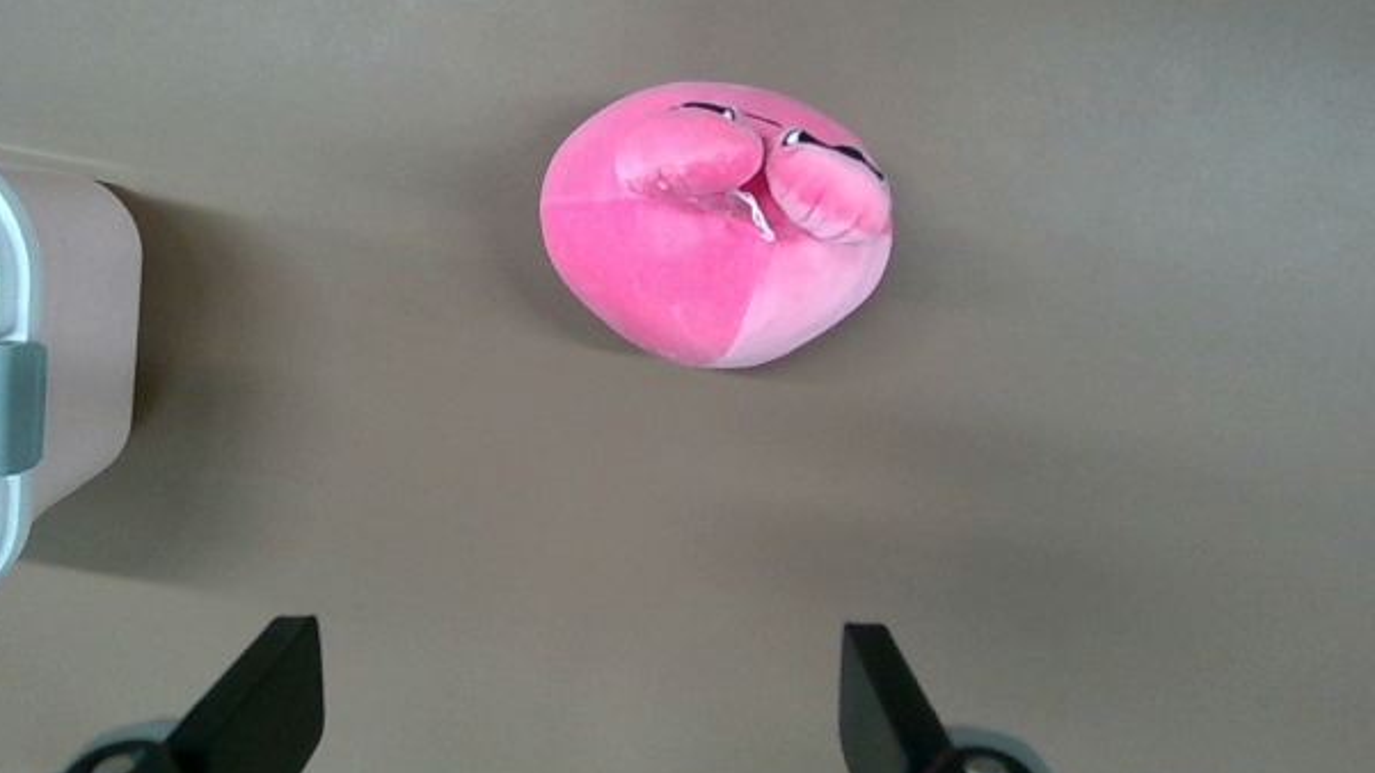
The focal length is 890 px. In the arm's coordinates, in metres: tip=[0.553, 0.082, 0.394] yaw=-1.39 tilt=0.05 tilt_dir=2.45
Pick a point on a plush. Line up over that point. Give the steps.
Plush: pixel (717, 218)
Spot straight below the gripper: (647, 328)
Offset right in the picture ≈ 0.035 m
Offset up in the picture ≈ 0.071 m
Picture right, in the arm's axes = (cos(yaw), sin(yaw)) = (cos(-1.39), sin(-1.39)) = (0.180, -0.984)
Picture up, in the arm's axes = (-sin(yaw), cos(yaw)) = (0.984, 0.180)
Move = offset right × picture right + offset up × picture up = 0.035 × (0.180, -0.984) + 0.071 × (0.984, 0.180) = (0.076, -0.022) m
New position = tip + move = (0.553, 0.082) + (0.076, -0.022) = (0.629, 0.060) m
Distance to move = √(0.076² + (-0.022)²) = 0.079 m
Lined up before the move (within 0.02 m)? 0.079 ≥ 0.02, so no
